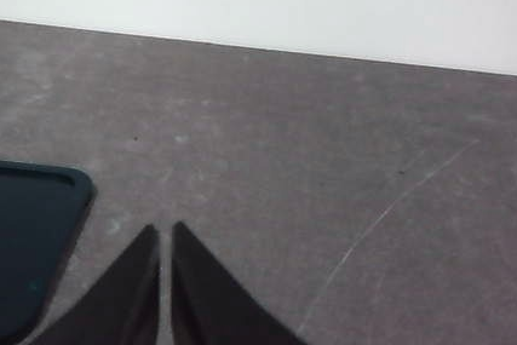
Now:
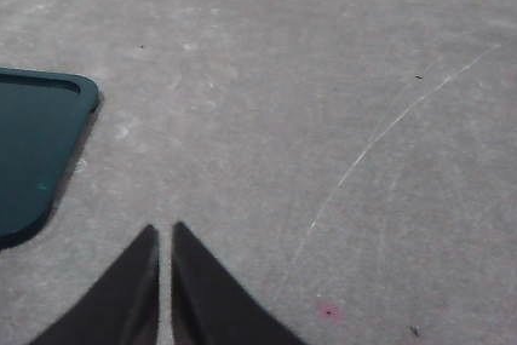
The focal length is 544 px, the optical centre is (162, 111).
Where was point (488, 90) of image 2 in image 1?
[469, 186]
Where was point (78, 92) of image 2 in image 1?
[71, 185]
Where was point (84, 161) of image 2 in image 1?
[75, 258]
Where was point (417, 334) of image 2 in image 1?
out of view
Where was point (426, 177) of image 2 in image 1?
[411, 277]
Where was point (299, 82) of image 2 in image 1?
[287, 177]
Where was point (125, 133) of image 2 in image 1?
[116, 229]
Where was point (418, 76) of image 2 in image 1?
[401, 172]
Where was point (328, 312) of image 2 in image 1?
out of view
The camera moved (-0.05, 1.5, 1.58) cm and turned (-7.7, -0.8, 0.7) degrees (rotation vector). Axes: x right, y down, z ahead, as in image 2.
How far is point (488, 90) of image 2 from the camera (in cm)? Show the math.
Same point in image 1: (469, 186)
Lens distortion: small
Without the rotation = (469, 186) rotated by (7.7, 0.8, -0.7) degrees = (477, 109)
Disparity in y = 109 - 90 = 19 px
Pixels from centre = 109 - 111 = -2 px
Depth = (focal length * move down - pixels from centre * move ahead) / disparity = (544 * 1.5 - (-2) * 1.58) / 19 = (816 - (-3.16)) / 19 = 819.16 / 19 = 43.1 cm
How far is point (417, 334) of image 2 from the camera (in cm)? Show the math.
Same point in image 1: out of view, so can't triangulate
Depth by eye: about 24.2 cm
